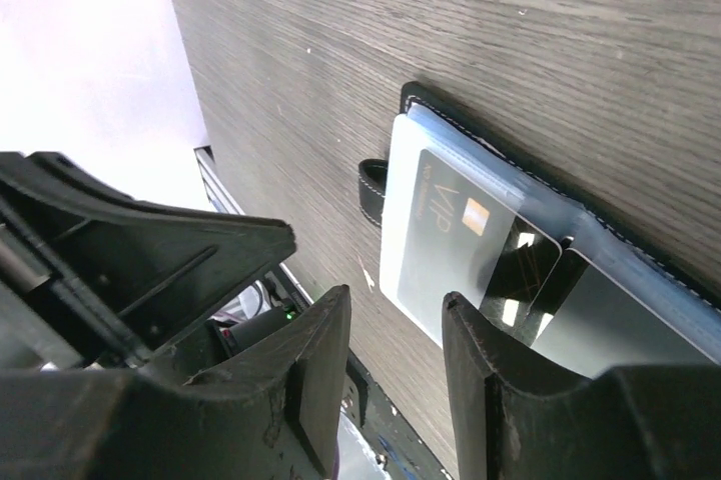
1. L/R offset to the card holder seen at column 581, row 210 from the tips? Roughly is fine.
Right by 50mm.
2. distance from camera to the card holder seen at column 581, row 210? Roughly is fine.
113mm.
